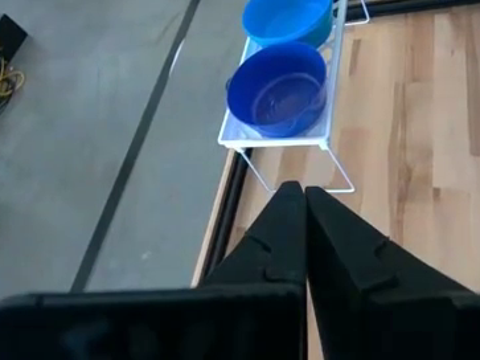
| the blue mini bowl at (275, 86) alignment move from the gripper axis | Left 0.4 cm, then down 7.9 cm |
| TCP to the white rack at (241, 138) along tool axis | 36.8 cm |
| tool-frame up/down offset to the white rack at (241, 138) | Down 12.5 cm |
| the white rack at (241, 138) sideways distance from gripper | Left 4.4 cm |
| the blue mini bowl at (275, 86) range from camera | 53.7 cm |
